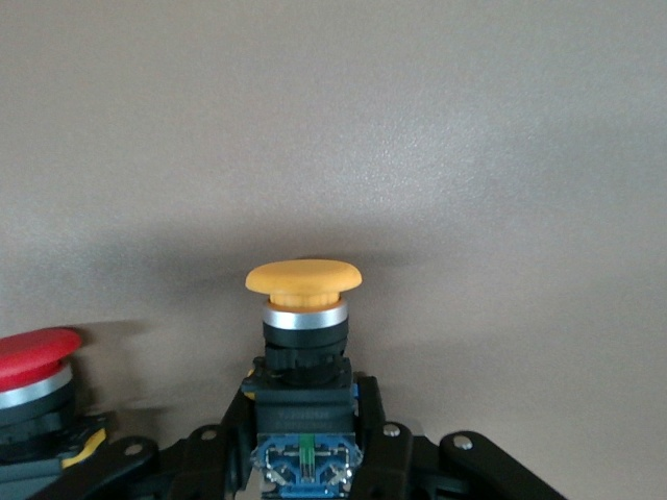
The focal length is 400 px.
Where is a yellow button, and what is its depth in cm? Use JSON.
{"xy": [306, 283], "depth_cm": 13.0}
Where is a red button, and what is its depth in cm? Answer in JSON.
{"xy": [31, 354], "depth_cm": 13.6}
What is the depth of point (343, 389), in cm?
13.1
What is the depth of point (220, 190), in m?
0.15
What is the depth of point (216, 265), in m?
0.16
